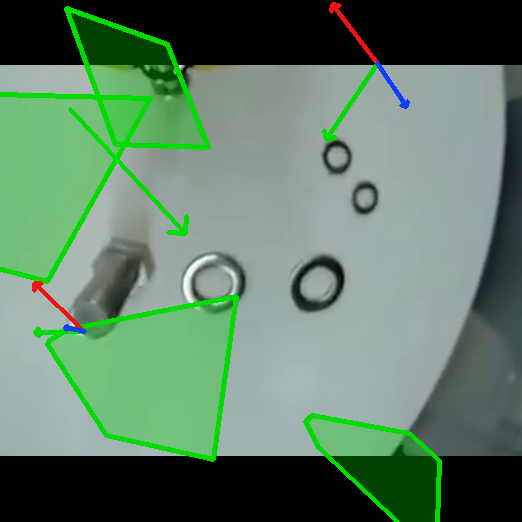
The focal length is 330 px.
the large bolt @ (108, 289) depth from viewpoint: 125 mm
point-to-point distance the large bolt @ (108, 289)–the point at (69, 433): 180 mm
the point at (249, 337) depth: 201 mm
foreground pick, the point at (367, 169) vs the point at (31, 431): the point at (367, 169)
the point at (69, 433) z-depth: 212 mm
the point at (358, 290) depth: 204 mm
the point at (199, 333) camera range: 195 mm
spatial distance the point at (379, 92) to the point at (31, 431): 358 mm
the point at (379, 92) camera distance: 167 mm
